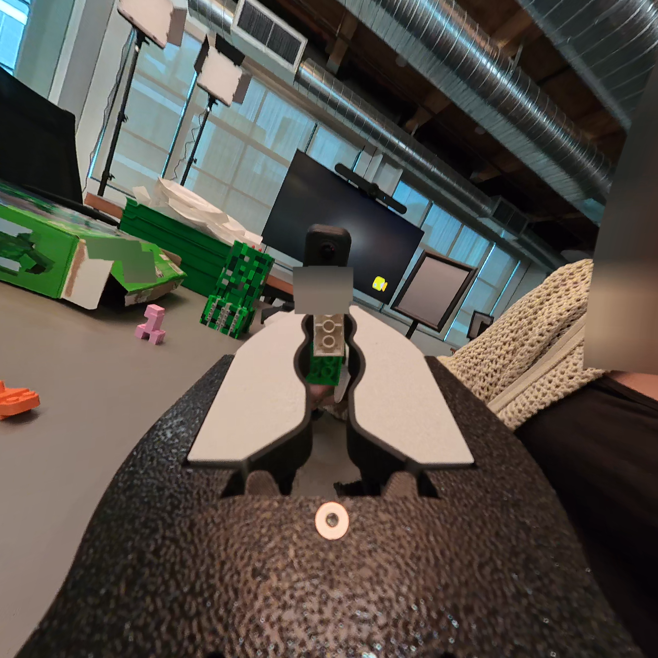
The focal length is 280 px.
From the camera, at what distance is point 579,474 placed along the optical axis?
257mm

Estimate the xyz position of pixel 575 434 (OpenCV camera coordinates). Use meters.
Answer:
(0.244, 0.104, 0.273)

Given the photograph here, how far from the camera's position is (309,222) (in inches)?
112.46

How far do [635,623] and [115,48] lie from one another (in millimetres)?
5249

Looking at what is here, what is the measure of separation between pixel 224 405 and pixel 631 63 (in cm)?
297.4

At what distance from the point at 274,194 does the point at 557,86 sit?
3250 millimetres

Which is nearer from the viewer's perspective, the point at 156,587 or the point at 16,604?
the point at 156,587

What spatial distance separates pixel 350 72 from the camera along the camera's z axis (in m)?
3.323

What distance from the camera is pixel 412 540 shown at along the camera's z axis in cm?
4.7

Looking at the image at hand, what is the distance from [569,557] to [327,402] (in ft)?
0.767

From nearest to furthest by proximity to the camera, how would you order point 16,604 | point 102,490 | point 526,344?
point 16,604 → point 102,490 → point 526,344

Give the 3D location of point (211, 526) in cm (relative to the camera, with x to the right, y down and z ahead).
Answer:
(-2.1, 3.5, 4.9)

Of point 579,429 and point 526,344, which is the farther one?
point 526,344

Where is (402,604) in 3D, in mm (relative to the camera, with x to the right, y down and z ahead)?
(11, 40, 41)

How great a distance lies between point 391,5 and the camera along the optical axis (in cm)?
190.5

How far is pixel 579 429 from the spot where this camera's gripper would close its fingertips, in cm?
30.0

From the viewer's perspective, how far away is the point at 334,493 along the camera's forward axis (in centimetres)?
21.7

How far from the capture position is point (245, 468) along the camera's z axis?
62mm

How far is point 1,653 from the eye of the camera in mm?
84

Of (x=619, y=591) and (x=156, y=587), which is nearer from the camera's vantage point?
(x=156, y=587)

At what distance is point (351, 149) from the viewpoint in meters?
4.088

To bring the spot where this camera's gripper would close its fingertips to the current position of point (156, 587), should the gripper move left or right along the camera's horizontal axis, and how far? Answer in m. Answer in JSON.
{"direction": "left", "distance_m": 0.026}

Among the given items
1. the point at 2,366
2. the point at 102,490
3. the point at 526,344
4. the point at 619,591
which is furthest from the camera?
the point at 526,344

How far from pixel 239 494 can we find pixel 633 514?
0.321 meters

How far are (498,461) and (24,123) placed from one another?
1.602 meters

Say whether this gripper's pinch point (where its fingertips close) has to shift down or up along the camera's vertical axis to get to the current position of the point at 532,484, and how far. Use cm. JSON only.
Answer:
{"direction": "down", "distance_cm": 4.2}

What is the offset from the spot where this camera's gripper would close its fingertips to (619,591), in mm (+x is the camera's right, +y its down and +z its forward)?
(228, 214, 72)
